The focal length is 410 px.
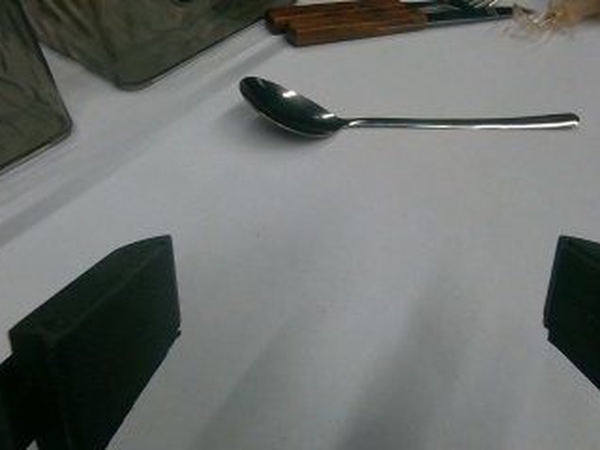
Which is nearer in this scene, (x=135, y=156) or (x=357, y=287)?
(x=357, y=287)

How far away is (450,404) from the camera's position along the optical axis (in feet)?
0.411

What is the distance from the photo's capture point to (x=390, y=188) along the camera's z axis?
181mm

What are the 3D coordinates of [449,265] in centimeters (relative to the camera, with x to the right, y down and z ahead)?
(5.9, 1.6, 15.7)

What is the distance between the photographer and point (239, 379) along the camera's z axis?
0.416ft

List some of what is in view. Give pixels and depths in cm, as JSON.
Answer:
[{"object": "metal spoon", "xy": [300, 113], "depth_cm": 19.0}]

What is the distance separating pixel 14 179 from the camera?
0.169 m

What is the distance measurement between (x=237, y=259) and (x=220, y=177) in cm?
4.3

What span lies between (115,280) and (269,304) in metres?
0.077

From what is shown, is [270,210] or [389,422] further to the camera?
[270,210]

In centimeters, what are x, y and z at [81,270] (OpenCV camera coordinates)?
(-7.6, 1.6, 14.6)

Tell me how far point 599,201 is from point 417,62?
0.426 ft

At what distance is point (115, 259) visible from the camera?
0.079 meters

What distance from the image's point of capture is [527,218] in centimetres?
17.6

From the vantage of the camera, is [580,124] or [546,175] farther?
[580,124]

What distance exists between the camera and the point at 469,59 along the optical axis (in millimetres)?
255

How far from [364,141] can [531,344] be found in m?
0.114

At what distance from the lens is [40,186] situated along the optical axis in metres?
0.168
